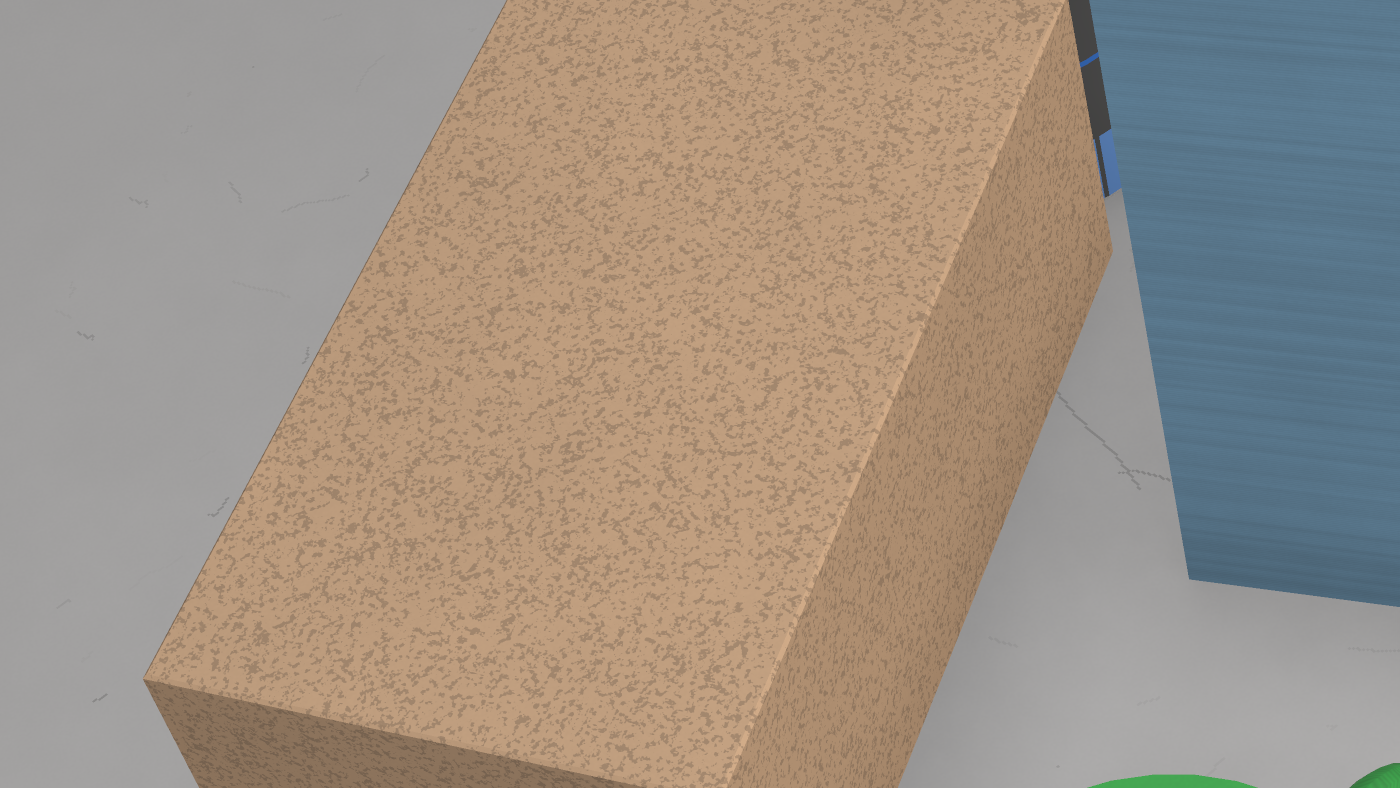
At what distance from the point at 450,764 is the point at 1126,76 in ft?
0.631

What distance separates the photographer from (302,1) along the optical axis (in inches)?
42.60

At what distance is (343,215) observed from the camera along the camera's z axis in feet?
3.372

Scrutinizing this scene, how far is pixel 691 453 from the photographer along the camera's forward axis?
838 mm

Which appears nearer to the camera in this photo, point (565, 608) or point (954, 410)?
point (565, 608)

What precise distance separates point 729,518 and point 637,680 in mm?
43

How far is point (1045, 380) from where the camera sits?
3.066 ft

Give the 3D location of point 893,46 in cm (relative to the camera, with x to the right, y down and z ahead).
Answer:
(4.3, -7.8, 90.2)

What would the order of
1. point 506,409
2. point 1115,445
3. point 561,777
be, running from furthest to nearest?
point 1115,445
point 506,409
point 561,777

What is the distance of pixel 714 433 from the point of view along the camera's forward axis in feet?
2.756

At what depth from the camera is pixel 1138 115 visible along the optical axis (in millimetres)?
786

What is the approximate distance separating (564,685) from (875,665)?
3.18 inches

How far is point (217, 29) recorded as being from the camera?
108.1 cm

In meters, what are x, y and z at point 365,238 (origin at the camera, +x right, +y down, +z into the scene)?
(-0.085, -0.039, 1.021)

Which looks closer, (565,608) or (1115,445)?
(565,608)

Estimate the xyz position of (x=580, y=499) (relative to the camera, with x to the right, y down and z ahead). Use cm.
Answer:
(-2.5, 2.2, 83.6)

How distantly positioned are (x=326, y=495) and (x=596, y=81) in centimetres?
12.5

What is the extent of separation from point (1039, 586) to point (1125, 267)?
3.76 inches

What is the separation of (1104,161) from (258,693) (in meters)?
0.264

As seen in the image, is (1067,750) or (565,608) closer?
(565,608)

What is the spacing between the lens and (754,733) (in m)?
0.793

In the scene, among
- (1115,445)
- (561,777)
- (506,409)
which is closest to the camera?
(561,777)

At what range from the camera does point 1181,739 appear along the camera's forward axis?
87.7cm
